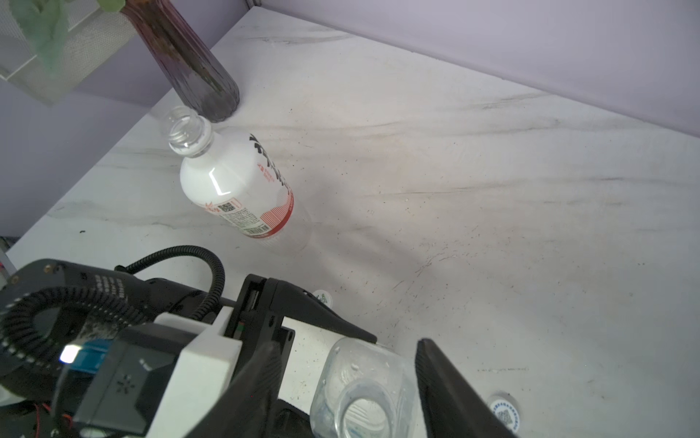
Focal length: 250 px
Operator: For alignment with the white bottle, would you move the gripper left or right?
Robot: Left.
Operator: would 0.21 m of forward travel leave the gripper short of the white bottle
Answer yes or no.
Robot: No.
